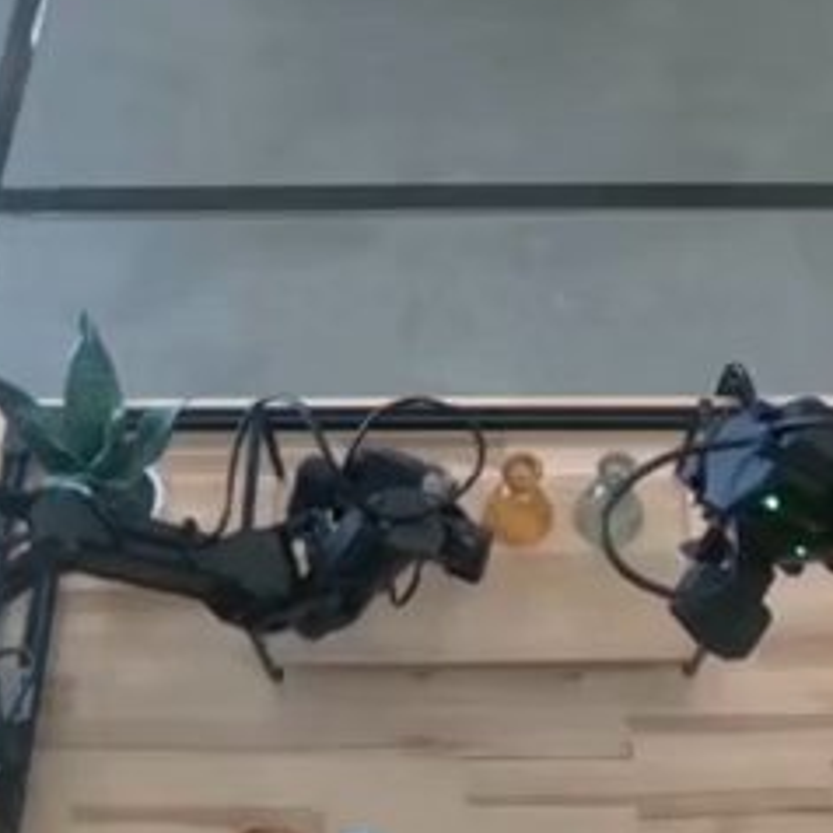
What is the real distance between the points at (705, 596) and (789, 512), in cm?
10.4
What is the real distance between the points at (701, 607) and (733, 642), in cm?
3.5
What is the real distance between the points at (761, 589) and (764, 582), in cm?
0.6
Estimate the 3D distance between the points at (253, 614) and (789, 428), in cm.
42.9
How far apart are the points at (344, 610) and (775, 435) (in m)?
0.404
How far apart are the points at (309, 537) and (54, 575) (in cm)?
20.6
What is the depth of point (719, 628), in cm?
72.5
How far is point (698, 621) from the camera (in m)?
0.726
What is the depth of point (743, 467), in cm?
63.4
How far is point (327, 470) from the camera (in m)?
0.984
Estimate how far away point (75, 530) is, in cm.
72.4
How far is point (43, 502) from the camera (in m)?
0.726
